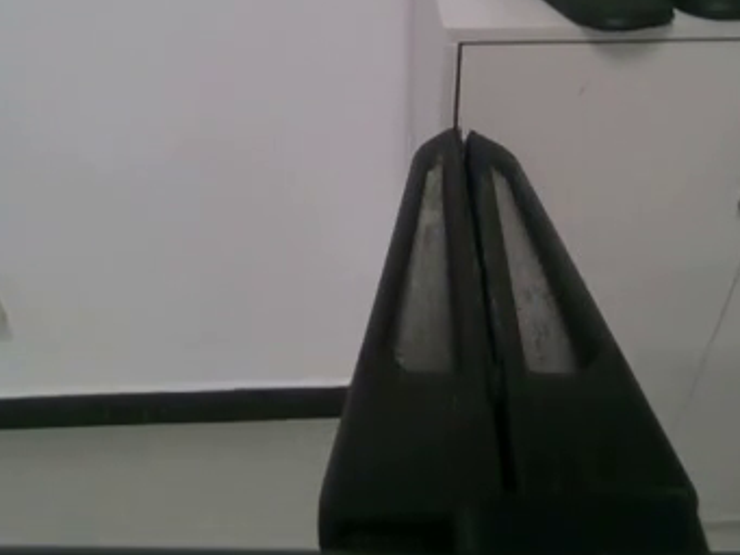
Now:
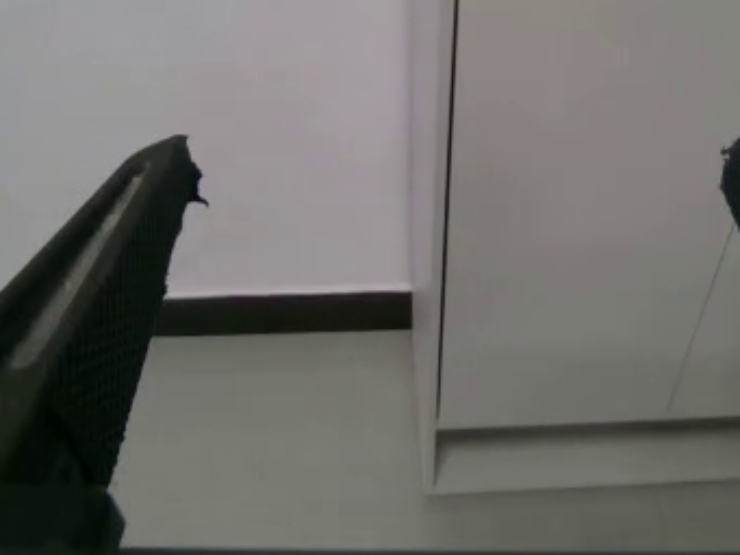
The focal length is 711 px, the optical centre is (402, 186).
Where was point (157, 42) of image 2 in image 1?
[175, 181]
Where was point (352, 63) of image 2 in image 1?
[354, 196]
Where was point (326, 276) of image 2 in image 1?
[328, 369]
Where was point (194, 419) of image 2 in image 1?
[207, 506]
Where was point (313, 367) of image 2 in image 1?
[316, 452]
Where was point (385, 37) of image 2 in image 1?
[384, 175]
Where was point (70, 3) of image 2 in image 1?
[95, 150]
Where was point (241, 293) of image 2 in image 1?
[250, 384]
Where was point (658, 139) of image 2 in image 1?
[626, 319]
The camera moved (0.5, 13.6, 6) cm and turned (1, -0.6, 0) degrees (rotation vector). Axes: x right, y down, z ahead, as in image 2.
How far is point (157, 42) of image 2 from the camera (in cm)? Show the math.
In image 1: (175, 181)
Lens distortion: small
With the camera's turn undone = (175, 181) rotated by (-1, 0.6, 0) degrees = (183, 193)
Shift in y = 193 - 42 = 151 px
Pixels from centre = 193 - 186 = 7 px
Depth = (focal length * move down - pixels from centre * move ahead) / shift = (711 * 13.6 - 7 * 6) / 151 = (9669.6 - 42) / 151 = 9627.6 / 151 = 63.8 cm
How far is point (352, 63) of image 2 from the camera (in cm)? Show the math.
In image 1: (354, 196)
Lens distortion: small
With the camera's turn undone = (354, 196) rotated by (-1, 0.6, 0) degrees = (361, 208)
Shift in y = 208 - 63 = 145 px
Pixels from centre = 208 - 186 = 22 px
Depth = (focal length * move down - pixels from centre * move ahead) / shift = (711 * 13.6 - 22 * 6) / 145 = (9669.6 - 132) / 145 = 9537.6 / 145 = 65.8 cm
